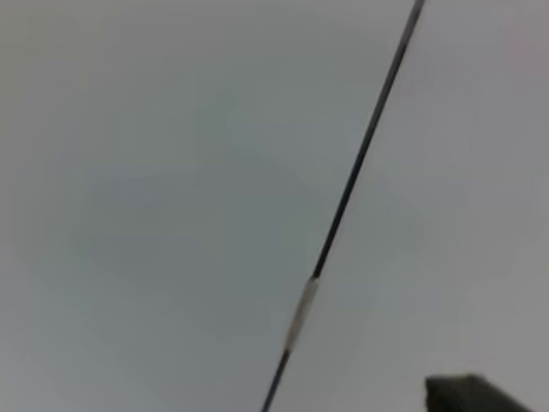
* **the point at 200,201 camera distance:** 48.2 cm
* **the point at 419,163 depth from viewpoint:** 43.2 cm
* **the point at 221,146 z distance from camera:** 46.2 cm
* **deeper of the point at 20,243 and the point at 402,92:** the point at 20,243
